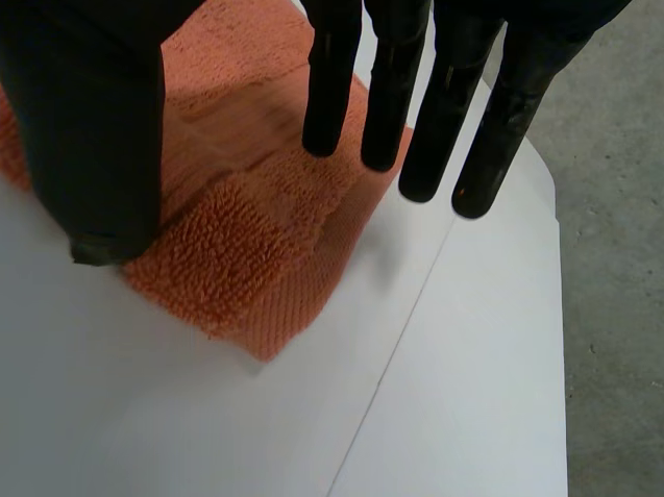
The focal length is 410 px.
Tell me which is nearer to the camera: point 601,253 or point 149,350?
point 149,350

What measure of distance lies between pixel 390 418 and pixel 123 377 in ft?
0.315

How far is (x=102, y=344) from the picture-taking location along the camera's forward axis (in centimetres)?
10.0

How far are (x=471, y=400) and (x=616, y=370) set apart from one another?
68.3cm

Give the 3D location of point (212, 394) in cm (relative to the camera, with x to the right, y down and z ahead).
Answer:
(-3.3, 4.0, 11.3)

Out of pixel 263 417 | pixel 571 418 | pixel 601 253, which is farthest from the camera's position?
pixel 571 418

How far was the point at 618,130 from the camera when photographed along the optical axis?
21.23 inches

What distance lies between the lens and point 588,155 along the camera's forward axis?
1.864 feet

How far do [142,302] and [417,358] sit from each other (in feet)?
0.375

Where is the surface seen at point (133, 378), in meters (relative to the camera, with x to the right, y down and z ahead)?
(-0.049, 0.032, 0.101)

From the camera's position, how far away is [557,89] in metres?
0.545

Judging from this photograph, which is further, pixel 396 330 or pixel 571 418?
pixel 571 418

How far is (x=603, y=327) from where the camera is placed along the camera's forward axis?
680 mm

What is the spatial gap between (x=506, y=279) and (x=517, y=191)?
0.163 meters

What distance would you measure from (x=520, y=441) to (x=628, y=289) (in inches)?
22.04

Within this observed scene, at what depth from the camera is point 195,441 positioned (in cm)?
10.5

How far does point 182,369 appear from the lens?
0.110m

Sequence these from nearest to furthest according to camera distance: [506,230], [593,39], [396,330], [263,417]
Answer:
[263,417], [396,330], [506,230], [593,39]

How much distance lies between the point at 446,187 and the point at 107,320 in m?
0.229

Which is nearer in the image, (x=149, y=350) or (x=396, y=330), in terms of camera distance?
(x=149, y=350)

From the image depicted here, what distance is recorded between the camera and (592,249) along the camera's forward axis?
2.057 feet

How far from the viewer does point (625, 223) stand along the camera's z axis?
1.934 ft

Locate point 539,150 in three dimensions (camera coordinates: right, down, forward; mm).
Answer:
(300, -142, 591)
